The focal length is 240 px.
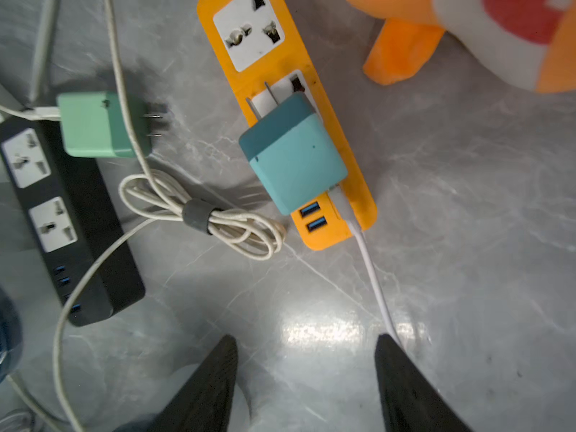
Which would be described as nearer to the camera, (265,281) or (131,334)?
(265,281)

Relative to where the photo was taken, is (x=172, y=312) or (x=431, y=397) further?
(x=172, y=312)

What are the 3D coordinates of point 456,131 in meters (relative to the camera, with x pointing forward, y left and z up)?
(0.149, -0.108, 0.050)

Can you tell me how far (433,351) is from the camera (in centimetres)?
17.5

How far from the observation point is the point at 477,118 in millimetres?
145

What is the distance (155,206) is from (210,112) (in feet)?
0.288

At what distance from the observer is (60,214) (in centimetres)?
19.4

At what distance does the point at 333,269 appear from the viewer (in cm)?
18.3

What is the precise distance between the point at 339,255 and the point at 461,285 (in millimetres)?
85

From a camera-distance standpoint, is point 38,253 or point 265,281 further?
point 38,253

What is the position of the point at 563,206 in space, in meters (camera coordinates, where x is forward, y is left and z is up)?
(0.142, -0.171, 0.005)

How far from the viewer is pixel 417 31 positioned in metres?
0.127

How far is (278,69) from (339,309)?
0.160 meters

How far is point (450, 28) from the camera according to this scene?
0.111 meters

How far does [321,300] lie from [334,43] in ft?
0.558

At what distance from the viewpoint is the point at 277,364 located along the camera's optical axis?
207mm

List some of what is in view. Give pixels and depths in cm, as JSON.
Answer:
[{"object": "teal adapter", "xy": [294, 156], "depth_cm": 11.8}, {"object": "orange power strip", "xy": [327, 238], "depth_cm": 14.9}]

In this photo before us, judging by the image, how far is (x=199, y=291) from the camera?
0.214 metres
